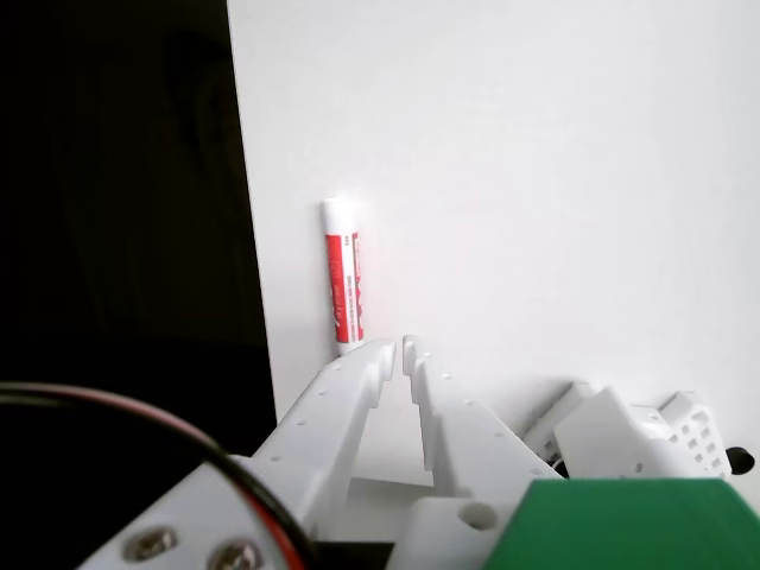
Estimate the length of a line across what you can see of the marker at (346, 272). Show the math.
Physical size ≈ 1.6 cm
Opposite edges: (329, 275), (360, 271)
Apparent size = √((360 - 329)² + (275 - 271)²) = 31 px
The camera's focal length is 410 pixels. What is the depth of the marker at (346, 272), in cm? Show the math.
Distance from the camera = focal length · physical size / apparent size = 410 · 1.6 / 31 = 21.2 cm
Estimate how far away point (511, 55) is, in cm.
18.8
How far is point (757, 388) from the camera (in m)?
0.219
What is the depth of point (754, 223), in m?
0.193
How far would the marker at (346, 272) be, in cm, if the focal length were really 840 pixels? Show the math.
Distance from the camera = focal length · physical size / apparent size = 840 · 1.6 / 31 = 43.4 cm
